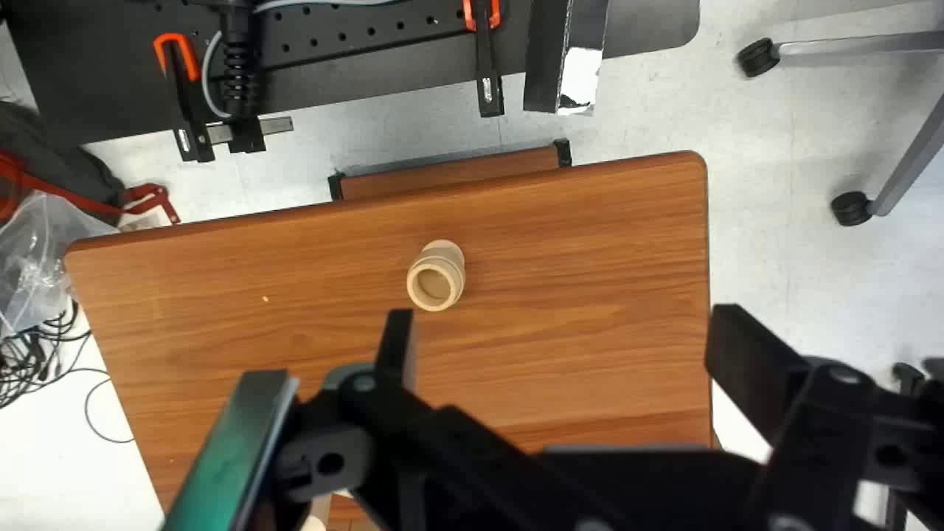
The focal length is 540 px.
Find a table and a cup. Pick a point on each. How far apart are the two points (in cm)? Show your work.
Table: pixel (560, 236), depth ≈ 47.1 cm
Cup: pixel (442, 251), depth ≈ 44.3 cm
Offset in the image plane ≈ 10.2 cm
Depth offset = 47.1 - 44.3 = 2.8 cm
Straight-line distance = sqrt(offset in the image plane^2 + depth offset^2) = sqrt(10.2^2 + 2.8^2) = 10.6 cm
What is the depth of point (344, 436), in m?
0.11
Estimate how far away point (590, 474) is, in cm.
8.9
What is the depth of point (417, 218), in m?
0.48
